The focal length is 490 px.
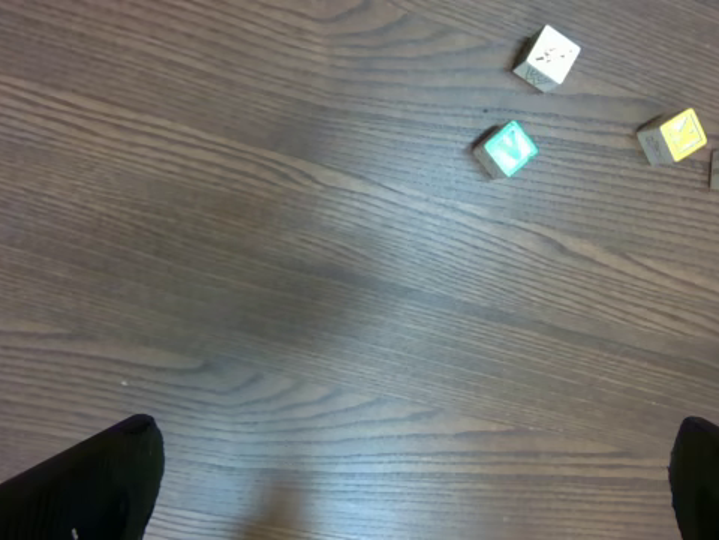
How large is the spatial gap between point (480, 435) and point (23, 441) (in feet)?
1.12

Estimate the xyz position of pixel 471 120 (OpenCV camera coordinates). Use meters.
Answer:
(0.084, -0.112, 0.358)

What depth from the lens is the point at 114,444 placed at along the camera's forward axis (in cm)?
8.5

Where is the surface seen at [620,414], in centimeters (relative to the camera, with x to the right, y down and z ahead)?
(22.5, 12.5, 39.6)

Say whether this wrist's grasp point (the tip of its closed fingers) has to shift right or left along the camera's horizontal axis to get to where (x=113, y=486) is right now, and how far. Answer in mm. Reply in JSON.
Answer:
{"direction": "left", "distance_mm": 49}

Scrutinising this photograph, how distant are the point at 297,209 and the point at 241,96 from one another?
8.6 cm

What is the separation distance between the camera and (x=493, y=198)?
36.7cm

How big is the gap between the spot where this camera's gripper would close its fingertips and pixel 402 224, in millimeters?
281

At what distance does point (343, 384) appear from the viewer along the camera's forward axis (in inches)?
15.03

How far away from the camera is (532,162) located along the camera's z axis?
36.4 cm

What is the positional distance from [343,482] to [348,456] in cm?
2.2

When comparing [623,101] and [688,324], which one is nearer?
[623,101]

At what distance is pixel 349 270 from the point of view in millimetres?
370

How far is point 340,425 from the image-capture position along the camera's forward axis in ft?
1.27

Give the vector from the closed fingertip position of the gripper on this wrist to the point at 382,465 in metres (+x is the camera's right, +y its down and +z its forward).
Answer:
(0.010, 0.124, 0.297)

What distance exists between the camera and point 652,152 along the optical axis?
1.172ft

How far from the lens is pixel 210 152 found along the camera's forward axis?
1.163 ft

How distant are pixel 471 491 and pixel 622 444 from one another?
13.9 centimetres

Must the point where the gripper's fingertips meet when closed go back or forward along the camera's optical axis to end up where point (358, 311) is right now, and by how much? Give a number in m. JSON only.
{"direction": "forward", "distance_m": 0.280}

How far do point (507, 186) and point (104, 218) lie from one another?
0.958 ft

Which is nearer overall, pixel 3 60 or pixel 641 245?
pixel 3 60

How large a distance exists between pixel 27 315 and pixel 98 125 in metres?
0.14

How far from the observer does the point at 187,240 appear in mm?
362

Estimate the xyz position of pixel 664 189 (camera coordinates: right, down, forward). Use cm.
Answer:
(24.8, -6.5, 37.1)
